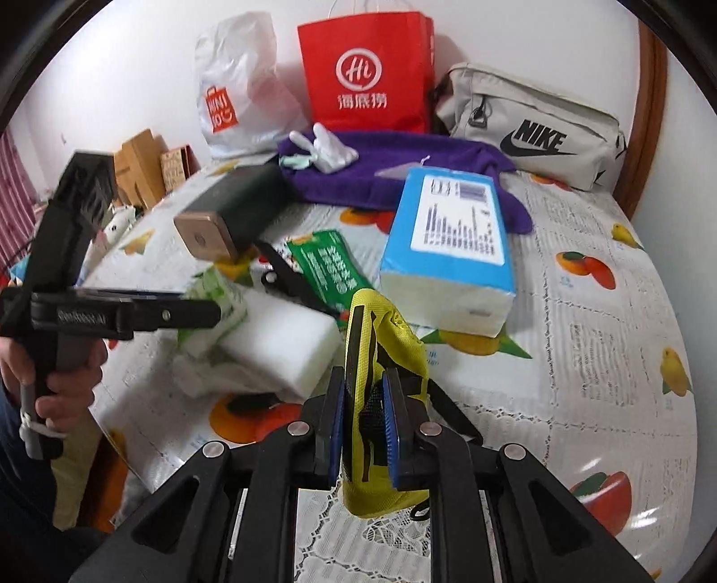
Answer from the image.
Depth-wise, which is further back, pixel column 239, row 200 or pixel column 587, row 320?
Answer:
pixel column 239, row 200
Depth-wise, which is further back, pixel column 167, row 185 or pixel column 232, row 197?
Answer:
pixel column 167, row 185
Depth-wise, which is further back, pixel column 206, row 425 or pixel column 313, row 224?
Answer:
pixel column 313, row 224
